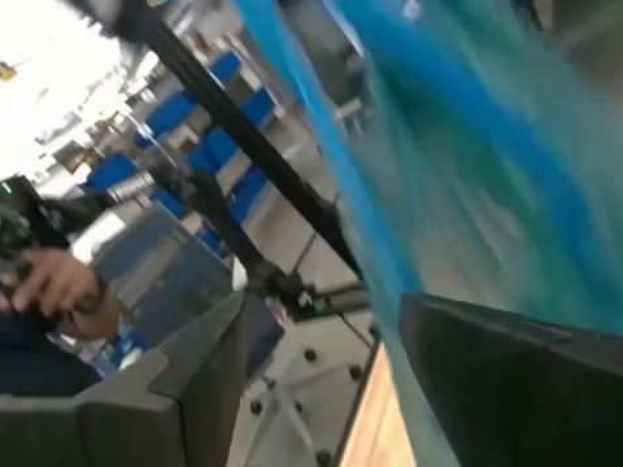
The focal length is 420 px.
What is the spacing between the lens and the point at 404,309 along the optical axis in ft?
0.347

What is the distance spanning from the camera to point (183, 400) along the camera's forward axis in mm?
64

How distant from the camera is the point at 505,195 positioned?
13.7cm

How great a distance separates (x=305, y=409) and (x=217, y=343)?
1.988 meters

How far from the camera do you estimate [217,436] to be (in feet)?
0.263

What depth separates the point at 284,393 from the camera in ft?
6.107

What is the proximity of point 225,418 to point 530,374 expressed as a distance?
0.189 feet

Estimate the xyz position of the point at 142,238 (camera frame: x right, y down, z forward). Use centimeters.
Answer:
(-73.6, 2.0, 176.7)

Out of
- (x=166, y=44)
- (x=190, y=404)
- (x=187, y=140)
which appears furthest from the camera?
(x=187, y=140)

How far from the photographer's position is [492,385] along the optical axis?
0.065 m

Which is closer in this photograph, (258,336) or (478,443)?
(478,443)

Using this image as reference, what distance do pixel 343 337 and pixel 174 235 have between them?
98.5 centimetres

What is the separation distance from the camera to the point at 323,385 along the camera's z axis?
1.953 m

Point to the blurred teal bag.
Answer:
(476,195)

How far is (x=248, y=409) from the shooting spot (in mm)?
2203

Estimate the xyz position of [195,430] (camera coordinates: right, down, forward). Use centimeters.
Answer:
(-2.0, 3.4, 7.0)

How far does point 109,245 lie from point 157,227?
213 mm

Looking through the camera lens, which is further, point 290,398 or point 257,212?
point 257,212
